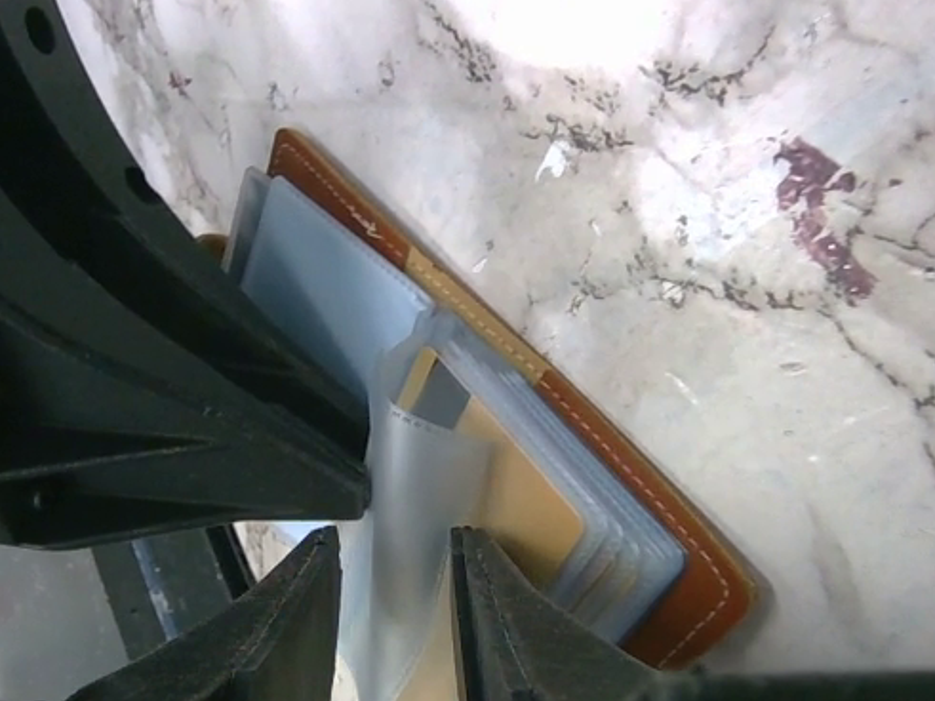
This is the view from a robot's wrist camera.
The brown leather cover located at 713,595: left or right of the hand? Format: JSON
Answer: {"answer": "right"}
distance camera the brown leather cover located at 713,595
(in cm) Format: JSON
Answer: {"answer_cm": 12.9}
